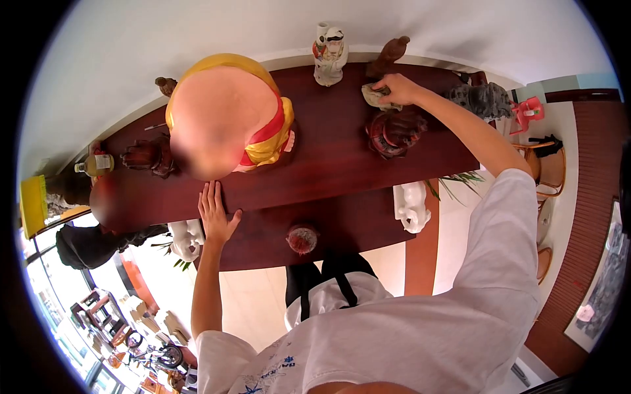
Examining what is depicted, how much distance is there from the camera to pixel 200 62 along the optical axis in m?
0.169

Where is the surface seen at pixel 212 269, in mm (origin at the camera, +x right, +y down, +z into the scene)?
(-287, 203, 416)

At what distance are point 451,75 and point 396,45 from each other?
15.41 inches

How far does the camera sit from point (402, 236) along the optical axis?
87.2 cm

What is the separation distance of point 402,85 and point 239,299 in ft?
6.725

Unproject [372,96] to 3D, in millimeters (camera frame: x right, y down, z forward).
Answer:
(124, -252, 506)

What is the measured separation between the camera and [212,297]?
0.365 metres

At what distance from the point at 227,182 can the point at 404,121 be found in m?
0.478

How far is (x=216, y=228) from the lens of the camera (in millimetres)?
495

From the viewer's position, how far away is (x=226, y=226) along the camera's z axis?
0.512 metres

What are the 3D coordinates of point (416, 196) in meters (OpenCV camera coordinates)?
(0.328, 0.030, 0.694)

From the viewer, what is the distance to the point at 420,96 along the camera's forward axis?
360 mm

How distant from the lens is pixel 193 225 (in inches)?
30.18

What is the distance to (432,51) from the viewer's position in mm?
455

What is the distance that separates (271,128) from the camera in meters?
0.231
